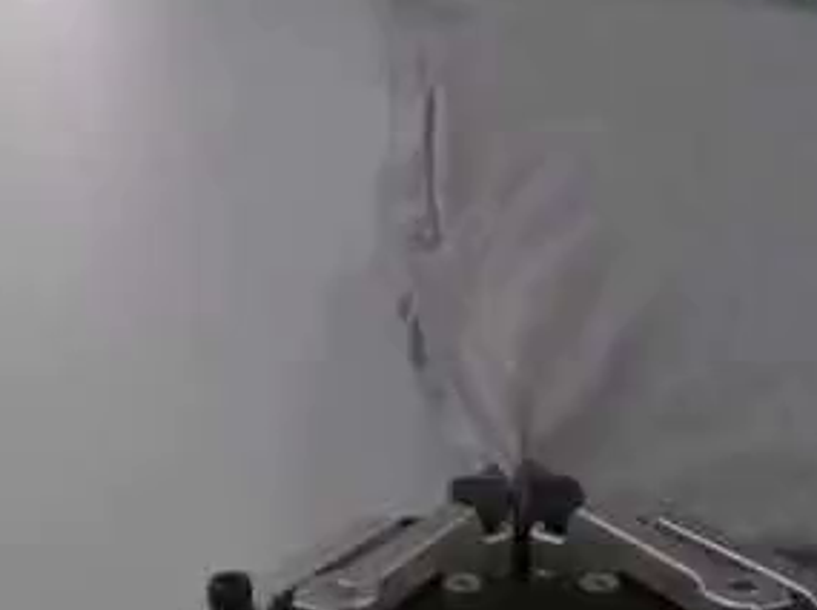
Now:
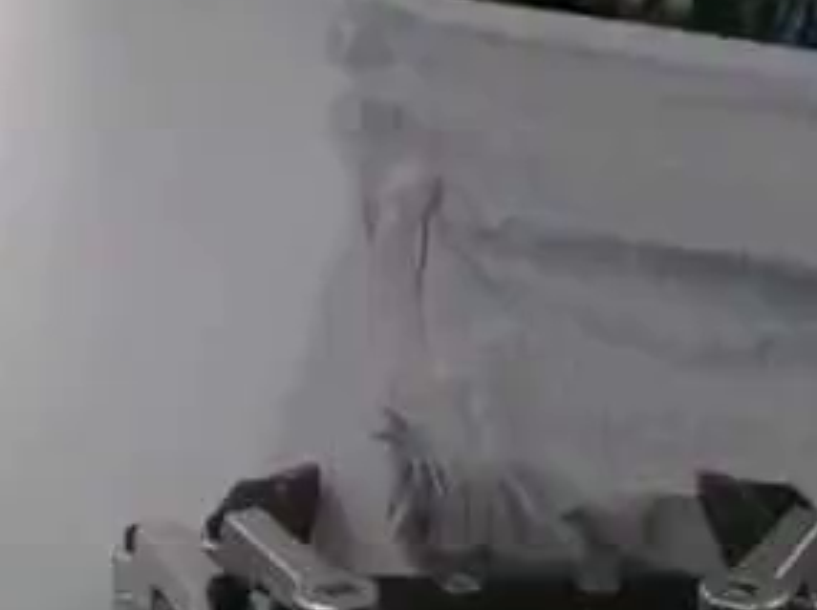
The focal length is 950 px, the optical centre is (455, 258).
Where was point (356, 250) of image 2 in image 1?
[384, 95]
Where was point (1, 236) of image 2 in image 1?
[135, 75]
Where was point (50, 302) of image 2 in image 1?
[169, 113]
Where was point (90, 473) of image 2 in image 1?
[197, 203]
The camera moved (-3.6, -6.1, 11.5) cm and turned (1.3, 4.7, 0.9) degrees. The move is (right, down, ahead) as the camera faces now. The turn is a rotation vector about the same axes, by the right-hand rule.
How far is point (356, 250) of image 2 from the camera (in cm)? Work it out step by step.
Match in image 1: (384, 95)
Lens distortion: small
Corrected for the turn = (384, 95) rotated by (-1.3, -4.7, -0.9) degrees = (303, 117)
Parallax in y = 117 − 250 = -133 px
Pixels from centre = 117 − 258 = -141 px
Depth = (focal length × move down − pixels from centre × move ahead) / parallax = (950 × (-6.1) − (-141) × 11.5) / (-133) = (-5795 − (-1621.5)) / (-133) = -4173.5 / (-133) = 31.4 cm
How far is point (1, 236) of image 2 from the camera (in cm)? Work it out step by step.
Match in image 1: (135, 75)
Lens distortion: small
Corrected for the turn = (135, 75) rotated by (-1.3, -4.7, -0.9) degrees = (44, 98)
Parallax in y = 98 − 236 = -138 px
Pixels from centre = 98 − 258 = -160 px
Depth = (focal length × move down − pixels from centre × move ahead) / parallax = (950 × (-6.1) − (-160) × 11.5) / (-138) = (-5795 − (-1840)) / (-138) = -3955 / (-138) = 28.7 cm
